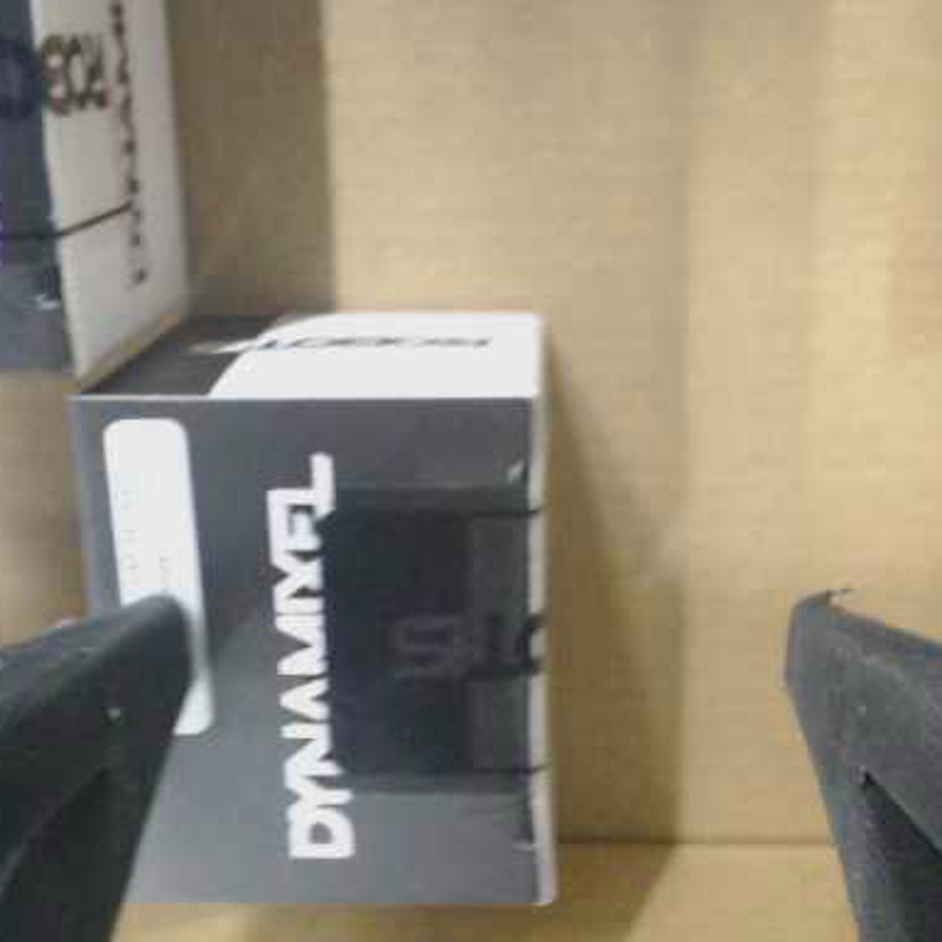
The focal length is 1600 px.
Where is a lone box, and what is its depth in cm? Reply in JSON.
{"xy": [329, 616], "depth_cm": 16.3}
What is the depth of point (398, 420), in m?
0.156
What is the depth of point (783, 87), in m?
0.193
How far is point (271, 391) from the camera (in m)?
0.159
